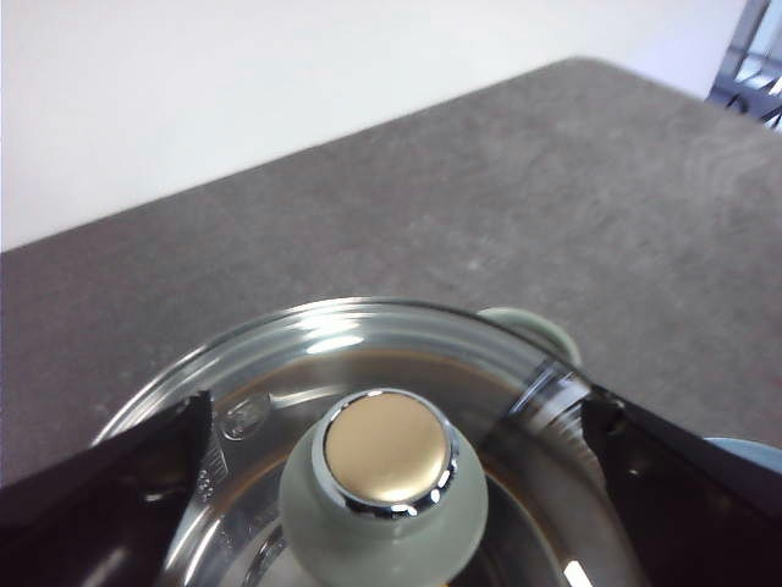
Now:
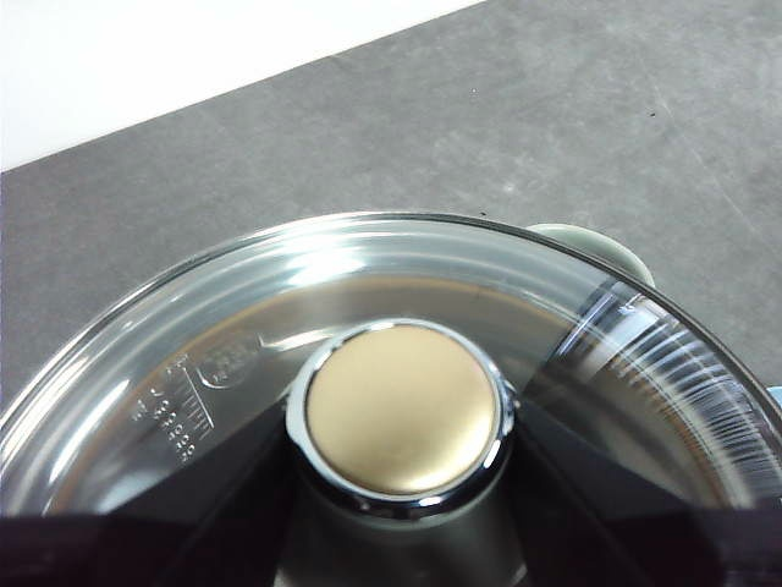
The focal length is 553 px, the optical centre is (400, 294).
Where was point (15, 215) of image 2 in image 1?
[35, 285]
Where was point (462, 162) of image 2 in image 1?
[433, 241]
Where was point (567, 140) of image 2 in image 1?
[523, 224]
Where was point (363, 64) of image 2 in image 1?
[347, 153]
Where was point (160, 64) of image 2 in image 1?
[170, 153]
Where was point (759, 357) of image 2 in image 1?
[680, 413]
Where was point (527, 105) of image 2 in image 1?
[489, 193]
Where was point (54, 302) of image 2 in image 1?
[73, 364]
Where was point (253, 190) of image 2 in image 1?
[251, 264]
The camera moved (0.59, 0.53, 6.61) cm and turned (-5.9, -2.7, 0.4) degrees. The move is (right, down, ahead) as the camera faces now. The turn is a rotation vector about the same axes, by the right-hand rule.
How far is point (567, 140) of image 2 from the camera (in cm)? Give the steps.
In image 1: (523, 224)
Lens distortion: small
Corrected for the turn = (523, 224) rotated by (5.9, 2.7, -0.4) degrees = (553, 163)
Shift in y = 163 - 140 = 23 px
Pixels from centre = 163 - 294 = -131 px
Depth = (focal length · move down - pixels from centre · move ahead) / shift = (553 · 0.53 - (-131) · 6.61) / 23 = (293.09 - (-865.91)) / 23 = 1159 / 23 = 50.4 cm
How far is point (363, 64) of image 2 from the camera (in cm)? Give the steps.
In image 1: (347, 153)
Lens distortion: small
Corrected for the turn = (347, 153) rotated by (5.9, 2.7, -0.4) degrees = (371, 91)
Shift in y = 91 - 64 = 27 px
Pixels from centre = 91 - 294 = -203 px
Depth = (focal length · move down - pixels from centre · move ahead) / shift = (553 · 0.53 - (-203) · 6.61) / 27 = (293.09 - (-1341.83)) / 27 = 1634.92 / 27 = 60.6 cm
